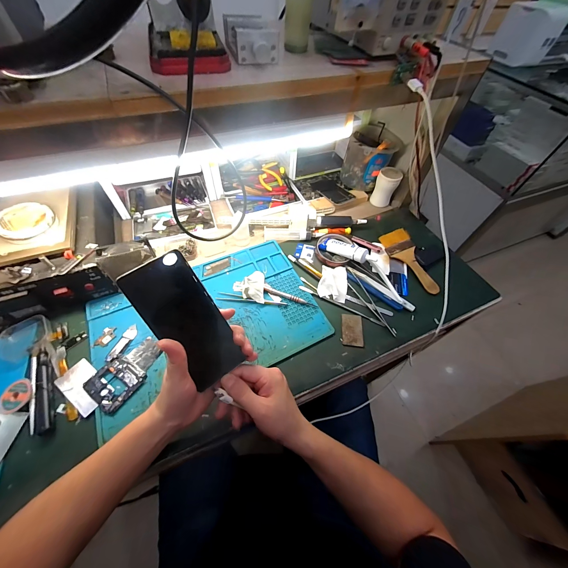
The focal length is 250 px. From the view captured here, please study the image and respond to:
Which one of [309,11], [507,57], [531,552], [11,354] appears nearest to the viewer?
[309,11]

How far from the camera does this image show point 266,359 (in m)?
0.403

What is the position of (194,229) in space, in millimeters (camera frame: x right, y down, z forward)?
(-205, -126, 564)

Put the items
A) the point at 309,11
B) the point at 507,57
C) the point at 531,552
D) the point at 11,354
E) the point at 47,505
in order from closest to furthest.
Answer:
1. the point at 47,505
2. the point at 309,11
3. the point at 11,354
4. the point at 531,552
5. the point at 507,57

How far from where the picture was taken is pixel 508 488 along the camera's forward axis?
79.7cm

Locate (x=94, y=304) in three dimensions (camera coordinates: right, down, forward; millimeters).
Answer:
(-338, 37, 438)

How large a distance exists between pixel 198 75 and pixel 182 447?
0.478 meters

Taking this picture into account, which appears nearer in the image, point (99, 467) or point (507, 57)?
point (99, 467)

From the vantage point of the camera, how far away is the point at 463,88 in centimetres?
42.7

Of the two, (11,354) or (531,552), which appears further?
(531,552)

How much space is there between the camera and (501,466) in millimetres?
807

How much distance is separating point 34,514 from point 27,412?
0.152 metres

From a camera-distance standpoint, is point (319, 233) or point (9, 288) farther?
point (319, 233)

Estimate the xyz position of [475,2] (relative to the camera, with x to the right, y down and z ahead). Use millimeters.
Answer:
(990, -1453, 1266)

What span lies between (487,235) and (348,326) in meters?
1.457

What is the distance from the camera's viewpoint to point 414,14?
0.328m

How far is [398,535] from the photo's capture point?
0.303 metres

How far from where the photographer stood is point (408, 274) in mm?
517

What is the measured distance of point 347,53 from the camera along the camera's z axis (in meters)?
0.364

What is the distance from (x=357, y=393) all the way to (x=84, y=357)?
60.5 centimetres

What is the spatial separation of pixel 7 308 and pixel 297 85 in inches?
21.17

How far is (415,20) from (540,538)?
132.7cm

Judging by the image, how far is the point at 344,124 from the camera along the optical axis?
38.5 centimetres
